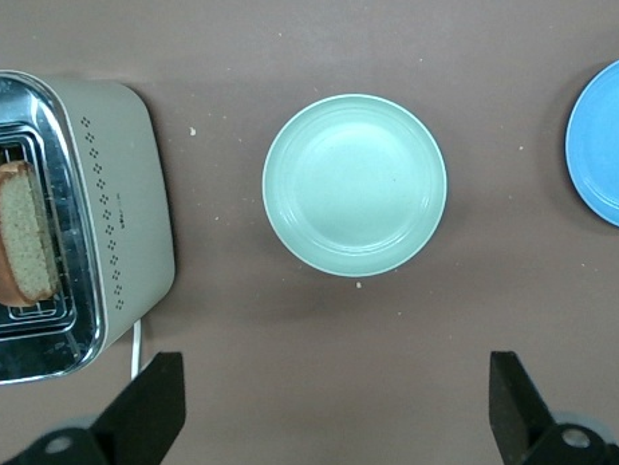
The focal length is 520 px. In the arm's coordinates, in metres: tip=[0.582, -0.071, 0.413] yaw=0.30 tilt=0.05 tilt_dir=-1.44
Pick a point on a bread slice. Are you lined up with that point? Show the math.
Bread slice: pixel (11, 235)
Where the gripper would land: (365, 173)
Gap right in the image ≈ -0.250 m
Gap up in the image ≈ -0.010 m
Image right, in the arm's axes = (cos(yaw), sin(yaw)) = (cos(0.30), sin(0.30)) = (0.955, 0.296)
Image up, in the arm's axes = (-sin(yaw), cos(yaw)) = (-0.296, 0.955)
Move = gap right * image right + gap up * image up = -0.250 * (0.955, 0.296) + (-0.010) * (-0.296, 0.955) = (-0.236, -0.084) m
New position = tip + move = (0.582, -0.071) + (-0.236, -0.084) = (0.346, -0.155) m
Length of the move = sqrt((-0.236)^2 + (-0.084)^2) = 0.251 m
Lined up (within 0.02 m)? 0.251 >= 0.02, so no
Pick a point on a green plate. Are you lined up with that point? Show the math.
Green plate: pixel (354, 173)
Where the gripper would land: (365, 173)
Gap right in the image ≈ -0.012 m
Gap up in the image ≈ -0.001 m
Image right, in the arm's axes = (cos(yaw), sin(yaw)) = (cos(0.30), sin(0.30)) = (0.955, 0.296)
Image up, in the arm's axes = (-sin(yaw), cos(yaw)) = (-0.296, 0.955)
Move = gap right * image right + gap up * image up = -0.012 * (0.955, 0.296) + (-0.001) * (-0.296, 0.955) = (-0.011, -0.005) m
New position = tip + move = (0.582, -0.071) + (-0.011, -0.005) = (0.571, -0.076) m
Length of the move = sqrt((-0.011)^2 + (-0.005)^2) = 0.012 m
Lined up (within 0.02 m)? 0.012 < 0.02, so yes
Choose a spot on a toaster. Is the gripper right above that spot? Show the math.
Toaster: pixel (86, 137)
Where the gripper would land: (365, 173)
Gap right in the image ≈ -0.226 m
Gap up in the image ≈ 0.055 m
Image right, in the arm's axes = (cos(yaw), sin(yaw)) = (cos(0.30), sin(0.30)) = (0.955, 0.296)
Image up, in the arm's axes = (-sin(yaw), cos(yaw)) = (-0.296, 0.955)
Move = gap right * image right + gap up * image up = -0.226 * (0.955, 0.296) + 0.055 * (-0.296, 0.955) = (-0.232, -0.014) m
New position = tip + move = (0.582, -0.071) + (-0.232, -0.014) = (0.350, -0.085) m
Length of the move = sqrt((-0.232)^2 + (-0.014)^2) = 0.232 m
Lined up (within 0.02 m)? 0.232 >= 0.02, so no
